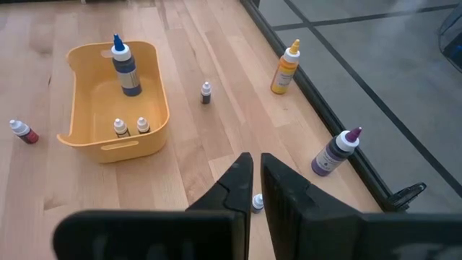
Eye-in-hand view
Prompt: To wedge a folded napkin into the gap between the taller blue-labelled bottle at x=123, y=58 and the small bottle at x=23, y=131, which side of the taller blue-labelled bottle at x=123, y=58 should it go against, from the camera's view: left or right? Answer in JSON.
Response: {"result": "left"}

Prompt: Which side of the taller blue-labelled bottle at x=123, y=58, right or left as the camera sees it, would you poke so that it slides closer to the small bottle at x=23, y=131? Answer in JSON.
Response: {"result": "right"}

